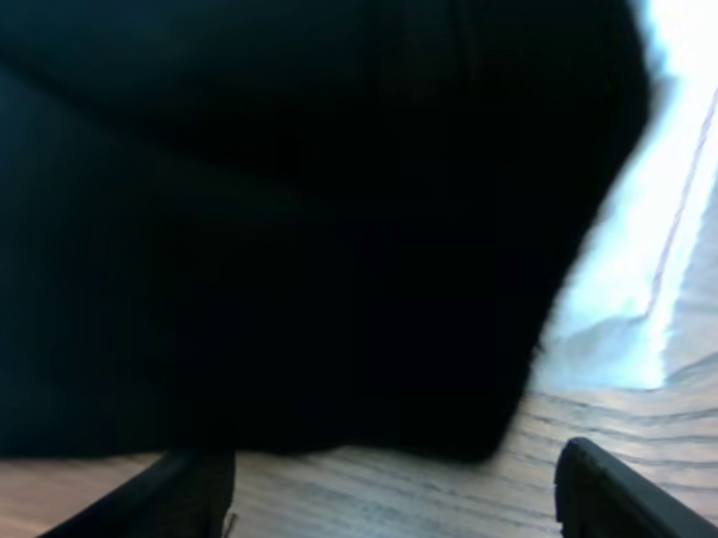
Operator: Does the direction the gripper faces take it within 30 mm of the black shirt at 245,217? Return a boolean.
Robot: False
Operator: how far ahead along the gripper direction is the black shirt at 245,217
A rough figure will do.
Robot: Approximately 84 mm
